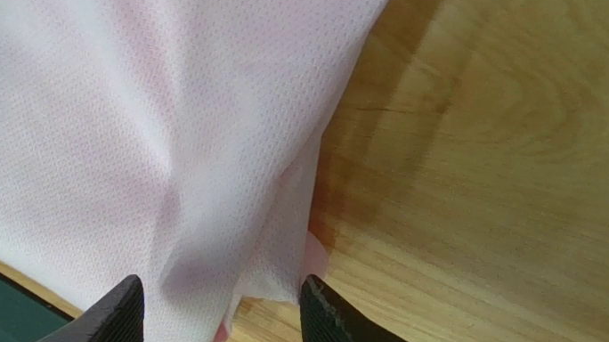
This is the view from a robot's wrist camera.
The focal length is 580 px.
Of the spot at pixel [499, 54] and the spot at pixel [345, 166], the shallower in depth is the spot at pixel [499, 54].
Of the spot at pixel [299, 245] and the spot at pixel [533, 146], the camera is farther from the spot at pixel [299, 245].
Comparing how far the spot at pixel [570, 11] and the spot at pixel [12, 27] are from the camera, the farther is the spot at pixel [12, 27].
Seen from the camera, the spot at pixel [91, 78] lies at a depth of 16.9 cm.
